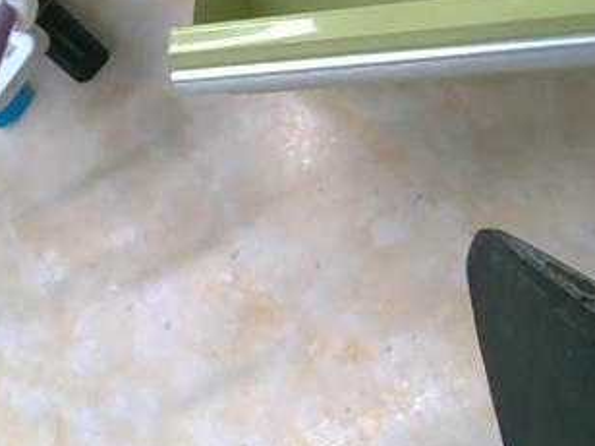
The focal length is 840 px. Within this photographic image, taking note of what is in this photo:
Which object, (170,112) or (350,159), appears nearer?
(350,159)

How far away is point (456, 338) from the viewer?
0.359 m

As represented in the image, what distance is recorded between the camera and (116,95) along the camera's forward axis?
441mm

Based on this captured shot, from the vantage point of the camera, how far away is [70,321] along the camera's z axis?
0.412 metres

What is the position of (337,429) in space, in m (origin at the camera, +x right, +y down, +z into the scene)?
(0.016, 0.085, 0.363)

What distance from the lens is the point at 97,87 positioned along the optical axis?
0.446 m

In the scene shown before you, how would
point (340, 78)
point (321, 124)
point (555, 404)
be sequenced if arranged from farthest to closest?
point (321, 124) → point (340, 78) → point (555, 404)

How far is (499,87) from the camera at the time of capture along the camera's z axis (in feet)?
1.251

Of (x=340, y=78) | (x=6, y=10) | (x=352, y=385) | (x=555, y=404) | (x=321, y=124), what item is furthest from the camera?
(x=321, y=124)

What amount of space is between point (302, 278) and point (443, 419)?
0.278 ft

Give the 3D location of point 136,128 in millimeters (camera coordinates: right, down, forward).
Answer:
(-85, -50, 432)

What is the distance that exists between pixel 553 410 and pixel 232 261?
0.287 m

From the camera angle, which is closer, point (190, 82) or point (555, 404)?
point (555, 404)

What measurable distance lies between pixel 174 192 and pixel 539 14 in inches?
8.83

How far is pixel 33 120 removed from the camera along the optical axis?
1.483 feet

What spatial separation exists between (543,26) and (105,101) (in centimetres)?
26.7

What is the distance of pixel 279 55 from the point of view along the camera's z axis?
26.2 cm

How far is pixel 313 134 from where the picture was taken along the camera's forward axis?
402 millimetres

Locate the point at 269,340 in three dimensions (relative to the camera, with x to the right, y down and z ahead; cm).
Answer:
(-1.3, 5.2, 38.1)

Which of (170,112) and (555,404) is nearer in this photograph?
(555,404)

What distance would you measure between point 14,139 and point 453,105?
0.238 meters

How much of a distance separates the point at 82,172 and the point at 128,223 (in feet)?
0.138

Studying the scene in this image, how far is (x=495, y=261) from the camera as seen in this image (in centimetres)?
13.8
